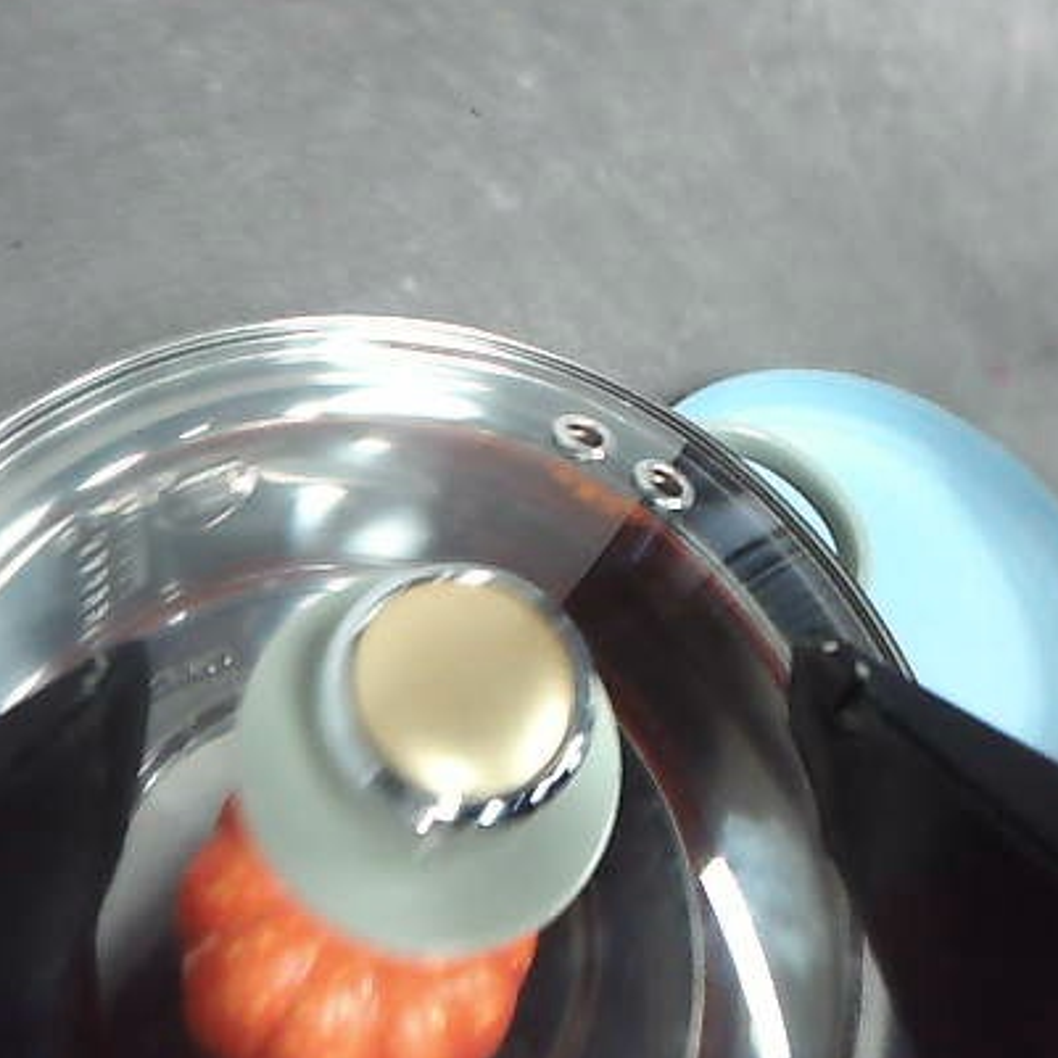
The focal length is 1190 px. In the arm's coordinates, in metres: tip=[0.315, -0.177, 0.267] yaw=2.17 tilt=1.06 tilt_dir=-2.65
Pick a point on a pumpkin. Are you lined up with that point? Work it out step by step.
Pumpkin: at (280, 990)
Going straight down, the gripper lands at: (374, 920)
Gap right in the picture ≈ -0.011 m
Gap up in the picture ≈ 0.005 m (measured in the arm's xy plane; from this camera angle, the point appears below the landing spot)
Picture right, in the arm's axes = (cos(yaw), sin(yaw)) = (cos(2.17), sin(2.17)) = (-0.564, 0.826)
Picture up, in the arm's axes = (-sin(yaw), cos(yaw)) = (-0.826, -0.564)
Move = gap right × picture right + gap up × picture up = -0.011 × (-0.564, 0.826) + 0.005 × (-0.826, -0.564) = (0.002, -0.012) m
Target = tip + move = (0.315, -0.177) + (0.002, -0.012) = (0.317, -0.189) m
Length of the move = √(0.002² + (-0.012)²) = 0.012 m
Lined up (within 0.02 m)? 0.012 < 0.02, so yes
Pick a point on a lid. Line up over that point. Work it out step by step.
Lid: at (228, 494)
Going straight down, the gripper lands at: (374, 920)
Gap right in the picture ≈ -0.038 m
Gap up in the picture ≈ 0.119 m
Picture right, in the arm's axes = (cos(yaw), sin(yaw)) = (cos(2.17), sin(2.17)) = (-0.564, 0.826)
Picture up, in the arm's axes = (-sin(yaw), cos(yaw)) = (-0.826, -0.564)
Move = gap right × picture right + gap up × picture up = -0.038 × (-0.564, 0.826) + 0.119 × (-0.826, -0.564) = (-0.077, -0.099) m
Target = tip + move = (0.315, -0.177) + (-0.077, -0.099) = (0.238, -0.276) m
Length of the move = √((-0.077)² + (-0.099)²) = 0.125 m
Lined up to begin with (within 0.02 m)? 0.125 ≥ 0.02, so no
